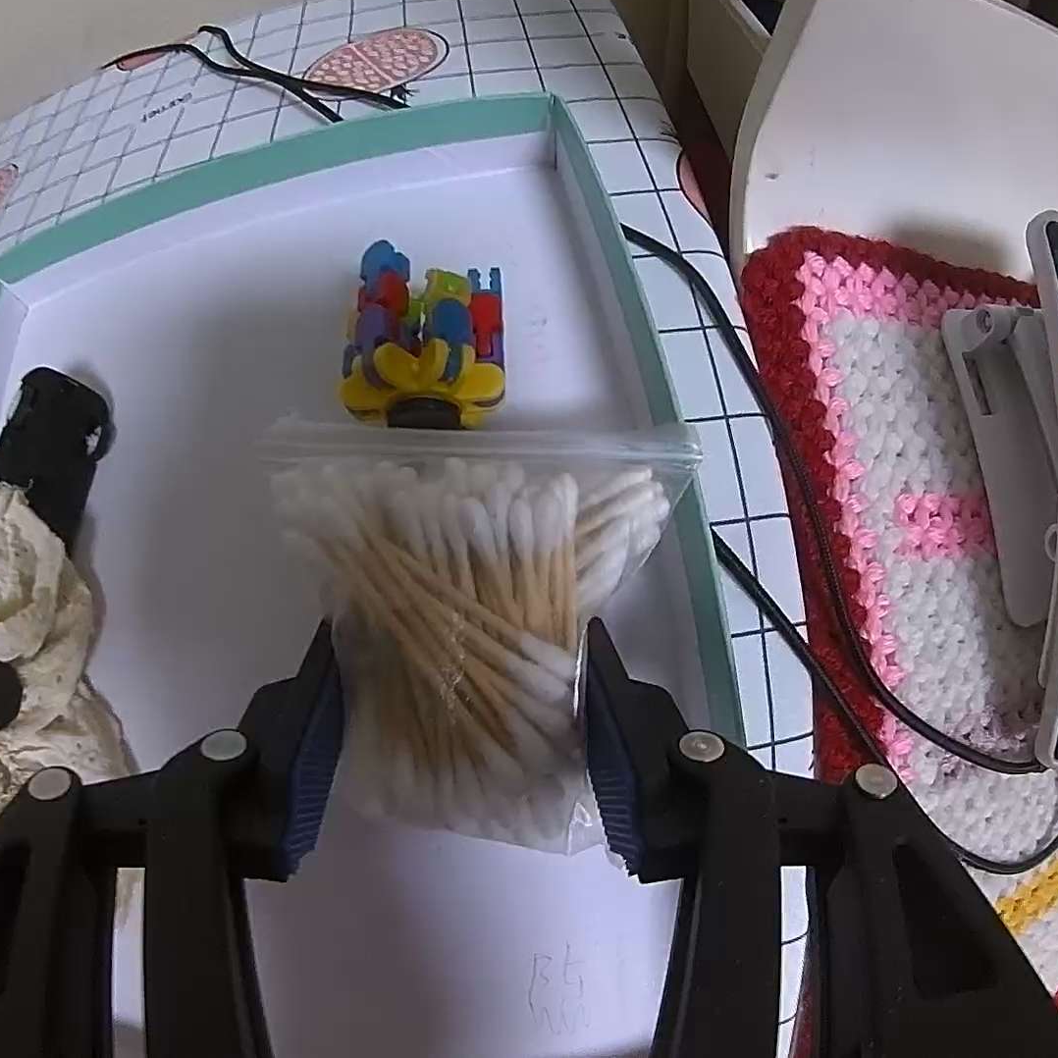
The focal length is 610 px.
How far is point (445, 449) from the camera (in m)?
0.121
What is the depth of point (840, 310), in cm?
16.0
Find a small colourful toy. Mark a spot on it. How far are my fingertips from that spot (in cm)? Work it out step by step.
Where the fingertips would meet: pixel (458, 632), depth ~ 12.9 cm
Small colourful toy: pixel (424, 360), depth ~ 12.5 cm
Ahead = object depth - fingertip depth = 12.5 - 12.9 = -0.4 cm
Right of the fingertips ~ -0.7 cm
Down from the fingertips ~ -5.8 cm
Total distance = sqrt(ahead**2 + right**2 + down**2) = sqrt((-0.4)**2 + (-0.7)**2 + (-5.8)**2) = 5.9 cm
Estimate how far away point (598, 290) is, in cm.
15.7
